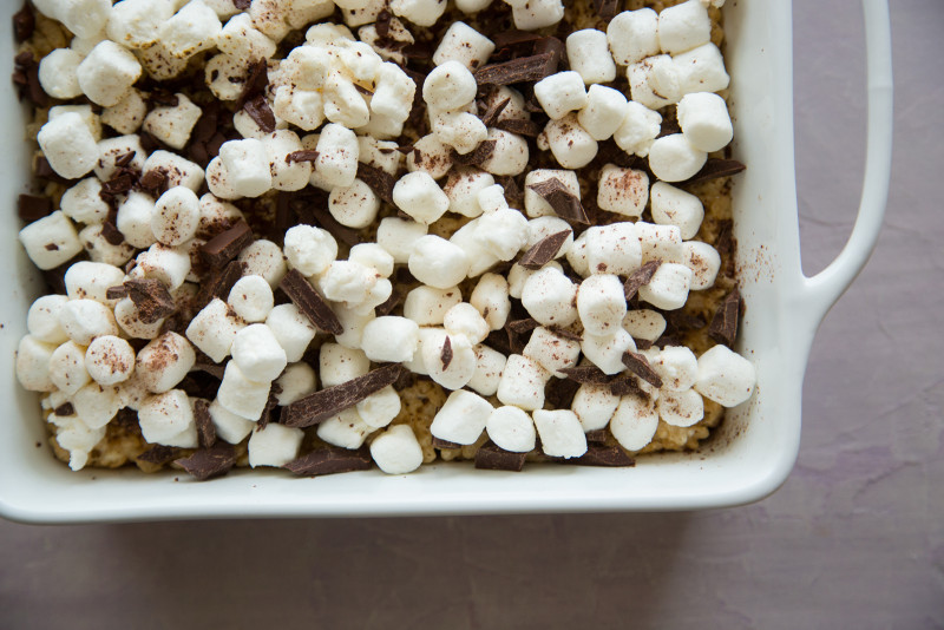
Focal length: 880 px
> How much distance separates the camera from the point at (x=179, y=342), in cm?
21.7cm, roughly.
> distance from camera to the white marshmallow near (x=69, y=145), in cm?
21.7cm, roughly.
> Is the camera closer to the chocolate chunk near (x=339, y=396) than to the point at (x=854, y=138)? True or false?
True.
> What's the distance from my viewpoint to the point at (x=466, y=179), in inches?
The camera is 8.7in from the point at (x=466, y=179).
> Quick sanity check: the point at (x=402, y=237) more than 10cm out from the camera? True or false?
True.
